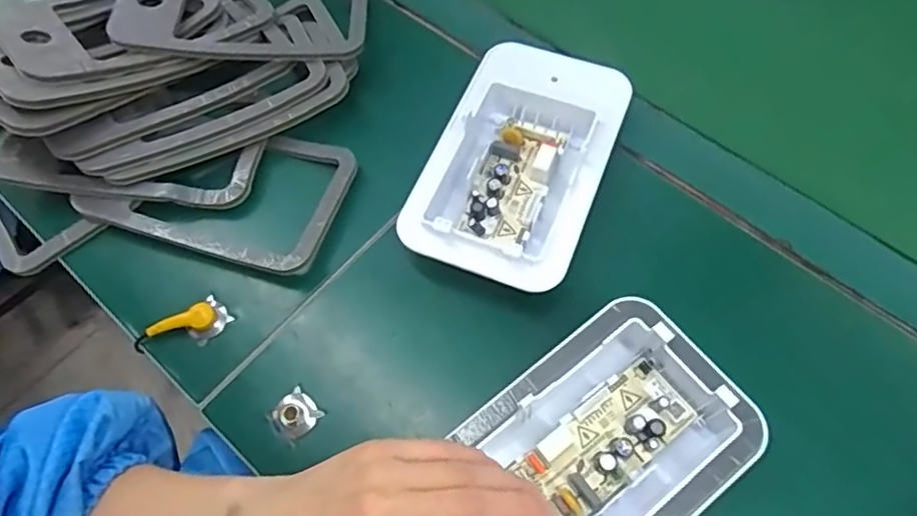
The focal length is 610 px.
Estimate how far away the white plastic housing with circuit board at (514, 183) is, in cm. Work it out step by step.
Edge pixels: (553, 52), (473, 273)
True span ~ 14.8 cm
Span in pixels = sqrt((553 - 473)**2 + (273 - 52)**2) = 235 px
Depth = focal length * true span / span in pixels = 610 * 14.8 / 235 = 38.4 cm
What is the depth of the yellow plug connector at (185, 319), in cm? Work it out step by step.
Edge pixels: (147, 336), (211, 306)
True span ~ 4.2 cm
Span in pixels = sqrt((211 - 147)**2 + (336 - 306)**2) = 71 px
Depth = focal length * true span / span in pixels = 610 * 4.2 / 71 = 36.1 cm
